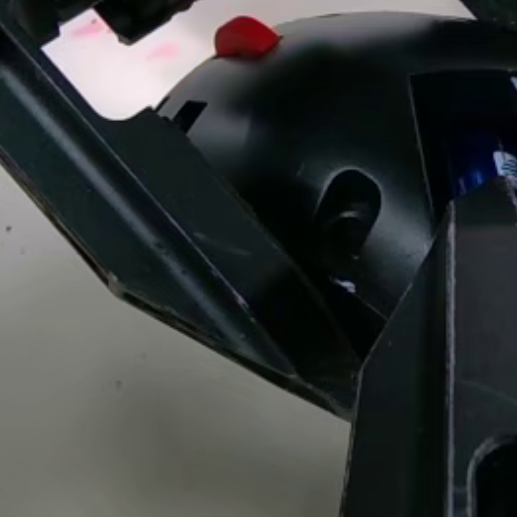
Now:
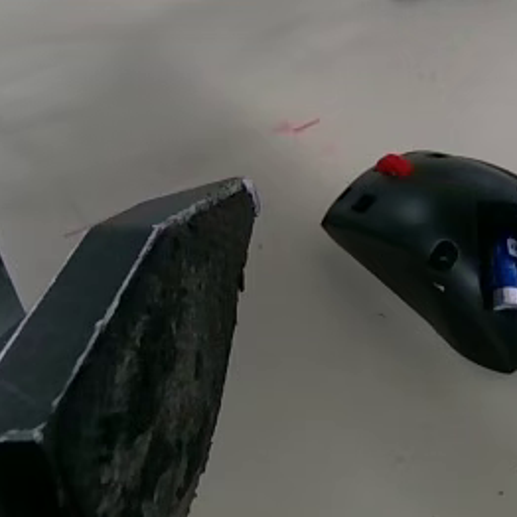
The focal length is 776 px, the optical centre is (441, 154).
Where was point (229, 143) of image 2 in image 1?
out of view
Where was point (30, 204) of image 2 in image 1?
out of view
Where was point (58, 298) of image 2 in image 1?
on the gripper
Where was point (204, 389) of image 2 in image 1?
on the gripper
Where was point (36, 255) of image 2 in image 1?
out of view
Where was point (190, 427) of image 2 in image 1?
on the gripper
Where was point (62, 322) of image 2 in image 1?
on the gripper
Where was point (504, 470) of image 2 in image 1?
out of view
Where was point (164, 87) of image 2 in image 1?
out of view
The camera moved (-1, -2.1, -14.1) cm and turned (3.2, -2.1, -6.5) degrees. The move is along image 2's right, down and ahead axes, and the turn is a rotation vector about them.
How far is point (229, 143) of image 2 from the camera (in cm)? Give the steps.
In image 1: out of view, so can't triangulate
Depth ≈ 34.4 cm
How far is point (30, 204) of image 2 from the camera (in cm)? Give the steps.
In image 1: out of view, so can't triangulate
Depth ≈ 32.2 cm
